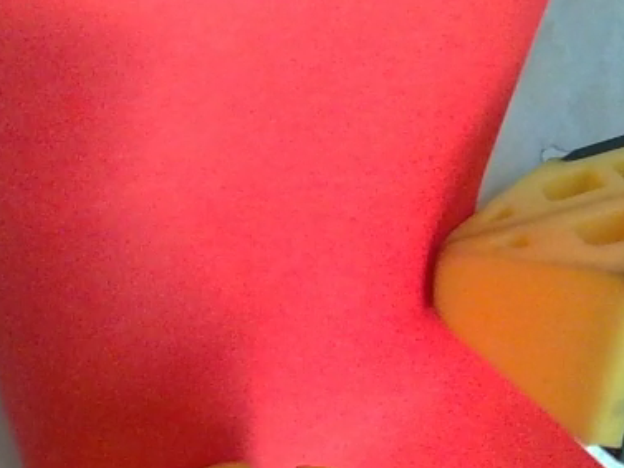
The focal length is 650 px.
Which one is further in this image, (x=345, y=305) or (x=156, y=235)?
(x=345, y=305)

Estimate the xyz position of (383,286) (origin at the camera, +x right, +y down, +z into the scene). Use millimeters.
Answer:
(12, 9, 108)

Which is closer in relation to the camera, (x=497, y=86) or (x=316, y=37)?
(x=316, y=37)

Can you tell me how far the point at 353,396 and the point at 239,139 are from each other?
4.7cm

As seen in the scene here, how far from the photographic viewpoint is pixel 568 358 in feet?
0.343

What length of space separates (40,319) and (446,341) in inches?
3.12

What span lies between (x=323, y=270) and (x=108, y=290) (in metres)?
0.035

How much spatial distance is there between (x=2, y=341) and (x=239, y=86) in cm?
4.1

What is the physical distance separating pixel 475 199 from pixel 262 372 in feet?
0.206

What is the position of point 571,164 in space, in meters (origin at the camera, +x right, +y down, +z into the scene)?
(0.051, -0.014, 0.132)

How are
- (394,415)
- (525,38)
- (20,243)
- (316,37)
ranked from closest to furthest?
(20,243)
(316,37)
(394,415)
(525,38)

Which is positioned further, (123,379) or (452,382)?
(452,382)

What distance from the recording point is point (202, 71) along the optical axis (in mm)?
78

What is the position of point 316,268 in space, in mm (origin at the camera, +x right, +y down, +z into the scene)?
(1, 5, 96)

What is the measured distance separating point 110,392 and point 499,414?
3.78 inches

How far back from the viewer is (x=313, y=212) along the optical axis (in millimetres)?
94

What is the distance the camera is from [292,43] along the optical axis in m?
0.088

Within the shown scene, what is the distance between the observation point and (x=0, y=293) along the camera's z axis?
6.5cm

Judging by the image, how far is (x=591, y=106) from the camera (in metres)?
0.172

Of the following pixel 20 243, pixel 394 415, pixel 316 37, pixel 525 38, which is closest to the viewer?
pixel 20 243

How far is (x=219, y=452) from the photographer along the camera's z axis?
87 mm

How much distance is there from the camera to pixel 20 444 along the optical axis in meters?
0.069

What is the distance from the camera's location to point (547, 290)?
0.342 ft
